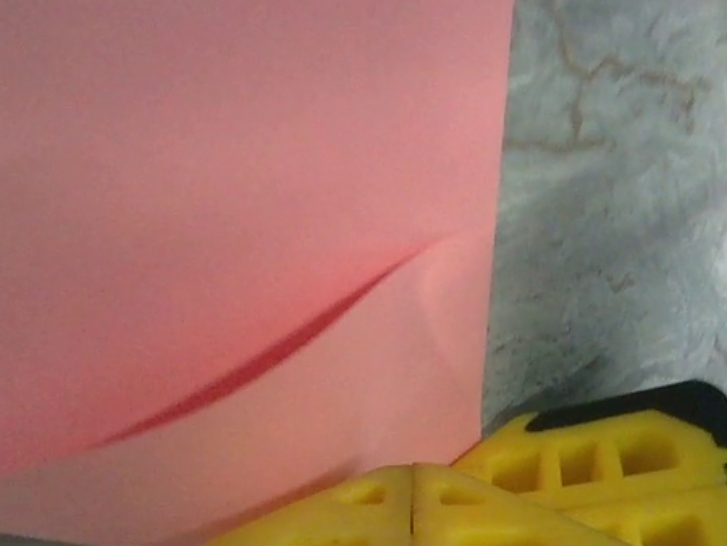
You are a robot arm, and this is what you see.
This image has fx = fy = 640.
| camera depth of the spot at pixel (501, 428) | 13.1 cm. |
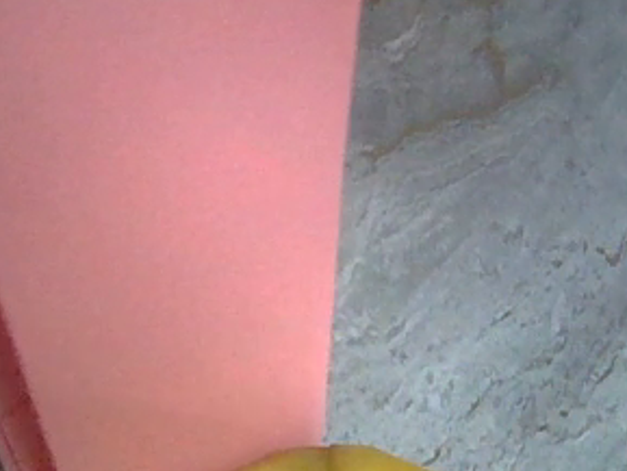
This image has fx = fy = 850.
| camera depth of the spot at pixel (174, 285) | 8.2 cm. |
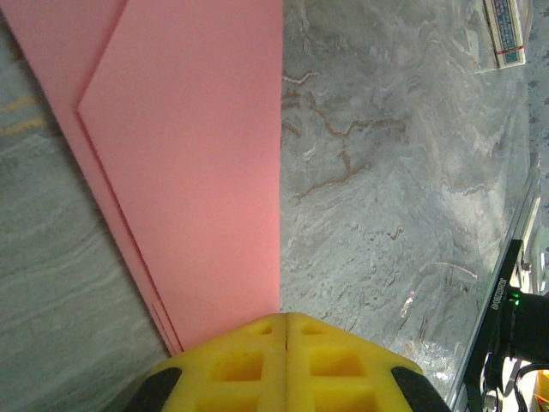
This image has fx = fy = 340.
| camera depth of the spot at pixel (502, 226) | 33.3 cm. |
